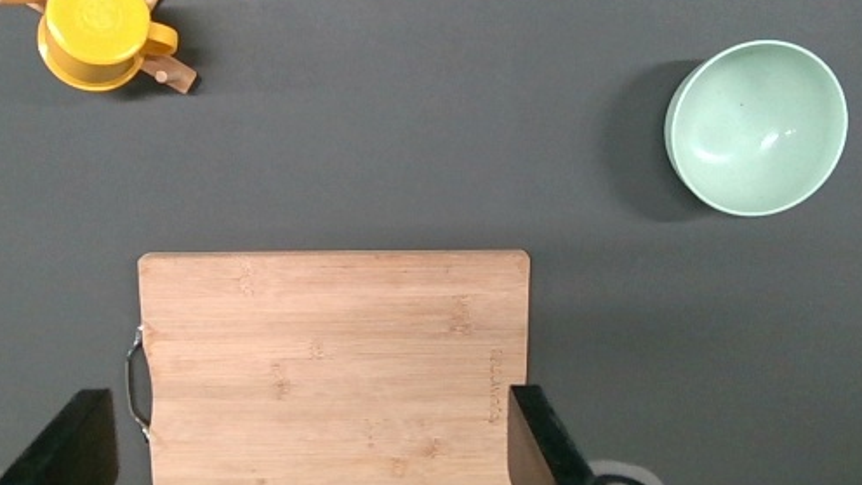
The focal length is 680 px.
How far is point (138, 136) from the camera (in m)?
0.57
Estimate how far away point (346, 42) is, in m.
0.55
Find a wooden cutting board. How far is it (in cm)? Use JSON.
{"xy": [325, 381], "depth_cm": 58.4}
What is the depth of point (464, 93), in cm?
55.9
